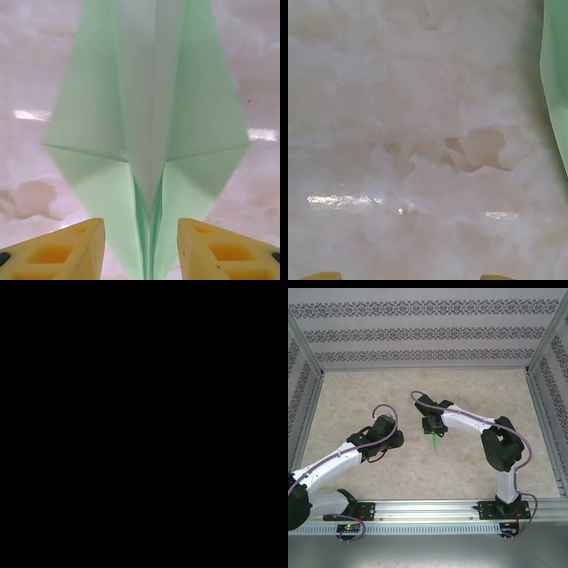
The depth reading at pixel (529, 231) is 235 mm.
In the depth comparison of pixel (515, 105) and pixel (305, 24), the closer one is pixel (305, 24).
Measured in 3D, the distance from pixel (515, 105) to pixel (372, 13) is 102 mm.
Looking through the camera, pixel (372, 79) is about 211 mm away.
